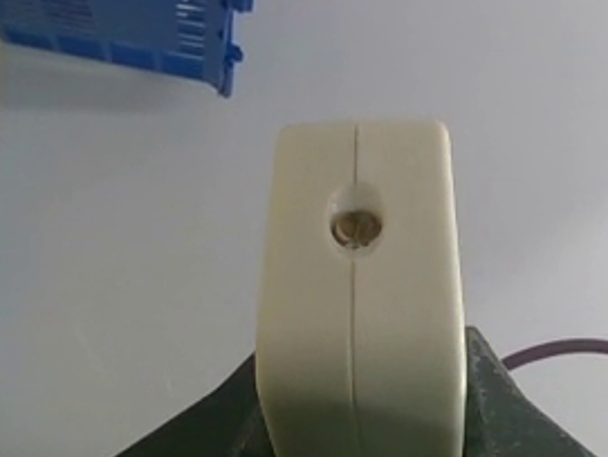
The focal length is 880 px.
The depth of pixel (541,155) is 92 centimeters.
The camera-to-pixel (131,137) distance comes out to 88 centimeters.
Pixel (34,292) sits 85 centimeters from the camera.
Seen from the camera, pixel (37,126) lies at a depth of 87 centimeters.
